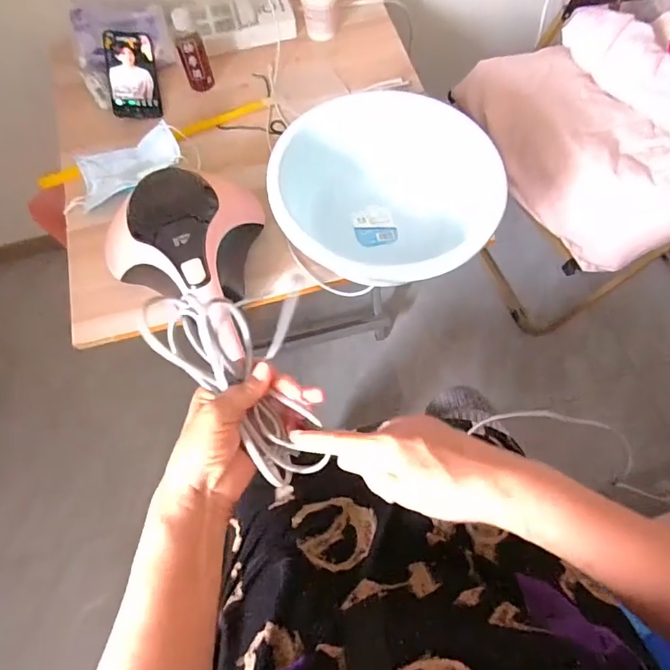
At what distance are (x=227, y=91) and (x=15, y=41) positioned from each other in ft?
2.960

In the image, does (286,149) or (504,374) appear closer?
(286,149)

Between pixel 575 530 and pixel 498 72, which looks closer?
pixel 575 530

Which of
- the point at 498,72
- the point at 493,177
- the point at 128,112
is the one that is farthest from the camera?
the point at 498,72

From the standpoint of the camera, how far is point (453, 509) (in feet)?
1.079

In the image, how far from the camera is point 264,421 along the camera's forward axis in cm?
39.8

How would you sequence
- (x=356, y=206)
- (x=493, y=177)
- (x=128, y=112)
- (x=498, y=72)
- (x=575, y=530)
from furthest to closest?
1. (x=498, y=72)
2. (x=128, y=112)
3. (x=356, y=206)
4. (x=493, y=177)
5. (x=575, y=530)

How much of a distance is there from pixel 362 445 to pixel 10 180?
1.626m

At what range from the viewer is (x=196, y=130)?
0.745 meters

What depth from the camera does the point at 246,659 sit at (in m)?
0.466

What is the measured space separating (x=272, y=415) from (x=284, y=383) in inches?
1.41

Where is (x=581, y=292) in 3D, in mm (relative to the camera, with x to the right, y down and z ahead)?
(648, -112, 1234)

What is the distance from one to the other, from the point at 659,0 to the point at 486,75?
0.434 m

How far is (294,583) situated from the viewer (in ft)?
1.673

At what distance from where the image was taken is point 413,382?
1.145m

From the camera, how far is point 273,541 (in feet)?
1.771

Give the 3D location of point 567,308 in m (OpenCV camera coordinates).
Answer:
(0.636, -0.072, 1.285)

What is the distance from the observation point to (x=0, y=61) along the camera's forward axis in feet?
4.212

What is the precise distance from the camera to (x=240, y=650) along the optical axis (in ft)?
1.549

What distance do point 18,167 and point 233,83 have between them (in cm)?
105.9

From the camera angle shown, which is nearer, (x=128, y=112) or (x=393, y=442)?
(x=393, y=442)

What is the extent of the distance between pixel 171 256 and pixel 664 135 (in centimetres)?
90.2

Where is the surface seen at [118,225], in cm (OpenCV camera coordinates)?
(-27.6, -14.0, 59.7)
